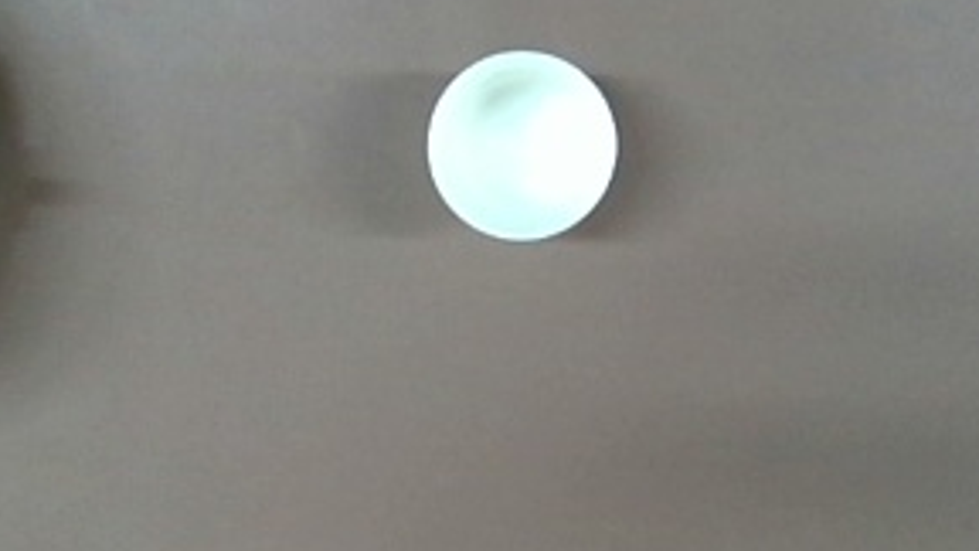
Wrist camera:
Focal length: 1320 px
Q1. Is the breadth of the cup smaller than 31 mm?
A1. No

